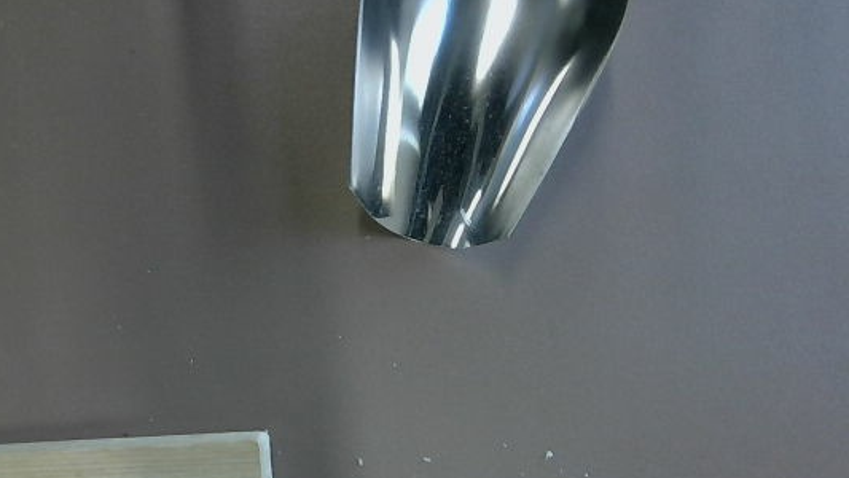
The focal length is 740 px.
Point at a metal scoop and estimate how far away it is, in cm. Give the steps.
Location: (492, 11)
Edges: (355, 71), (592, 85)
Span in pixels = √((592 - 355)² + (85 - 71)²) = 237 px
True span ≈ 9.0 cm
Distance from the camera = focal length × true span / span in pixels = 740 × 9.0 / 237 = 28.1 cm
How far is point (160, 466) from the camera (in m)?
0.32
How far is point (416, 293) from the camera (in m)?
0.32
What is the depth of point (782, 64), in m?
0.30
